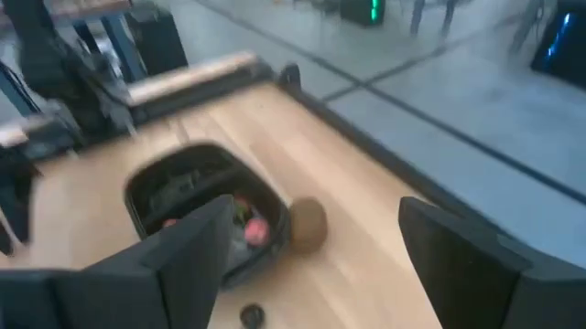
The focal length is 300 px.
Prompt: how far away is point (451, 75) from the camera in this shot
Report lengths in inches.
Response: Looking through the camera, point (451, 75) is about 92.3 in away.

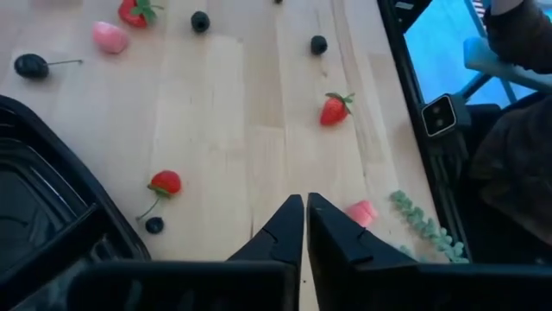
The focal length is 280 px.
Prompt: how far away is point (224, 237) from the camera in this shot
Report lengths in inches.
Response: Looking through the camera, point (224, 237) is about 10.6 in away.

